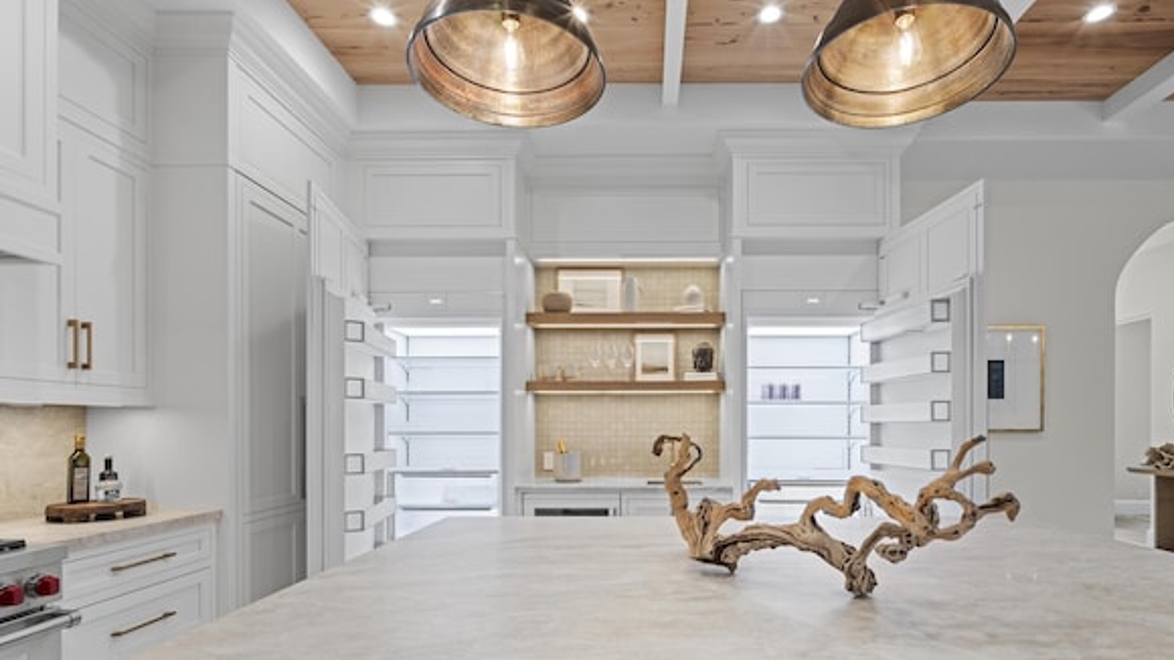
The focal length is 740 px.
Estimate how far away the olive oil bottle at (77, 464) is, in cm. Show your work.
Opposite edges: (80, 434), (78, 503)
True size ≈ 22.7 cm
Apparent size = √((80 - 78)² + (503 - 434)²) = 69 px
Distance = focal length × true size / apparent size = 740 × 22.7 / 69 = 243.4 cm
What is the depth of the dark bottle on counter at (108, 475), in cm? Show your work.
Opposite edges: (108, 455), (108, 502)
True size ≈ 15.6 cm
Apparent size = 502 - 455 = 47 px
Distance = focal length × true size / apparent size = 740 × 15.6 / 47 = 245.6 cm
